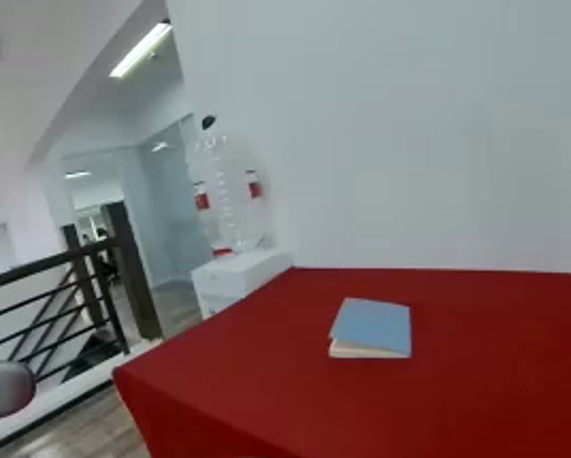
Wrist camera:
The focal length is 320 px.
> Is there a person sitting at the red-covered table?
No, nobody is sitting there.
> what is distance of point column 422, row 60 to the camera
about 35.2 inches
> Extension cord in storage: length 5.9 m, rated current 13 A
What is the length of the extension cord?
5.9 m
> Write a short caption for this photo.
A blue notebook on a red-covered table
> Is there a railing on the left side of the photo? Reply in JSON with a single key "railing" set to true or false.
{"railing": true}
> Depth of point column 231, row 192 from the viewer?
about 46.7 inches
